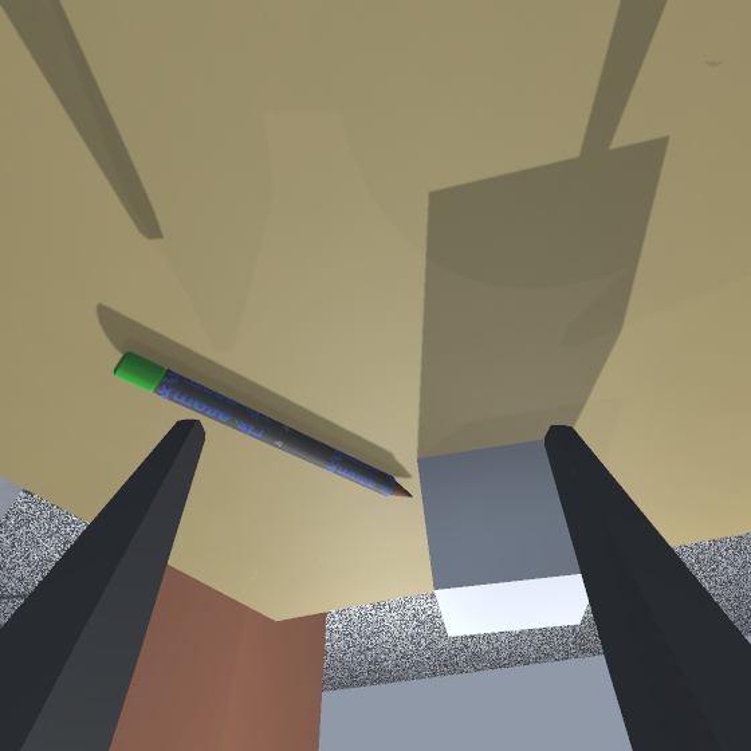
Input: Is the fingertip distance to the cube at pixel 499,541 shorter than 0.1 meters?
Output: Yes
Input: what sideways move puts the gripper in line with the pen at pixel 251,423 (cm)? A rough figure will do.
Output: For the fingers to line up with the pen at pixel 251,423, the hand should shift 4 centimeters left.
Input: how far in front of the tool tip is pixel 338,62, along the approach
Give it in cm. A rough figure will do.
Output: Moving straight along its axis, the tool tip reaches the level of pixel 338,62 after 3 centimeters.
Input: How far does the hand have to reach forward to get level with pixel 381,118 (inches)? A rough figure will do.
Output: For the fingertips to be even with pixel 381,118, the arm must advance 1 inch.
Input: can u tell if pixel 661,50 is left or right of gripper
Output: Horizontally, pixel 661,50 is offset from the gripper to the right.
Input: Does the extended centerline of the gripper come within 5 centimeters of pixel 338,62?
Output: No
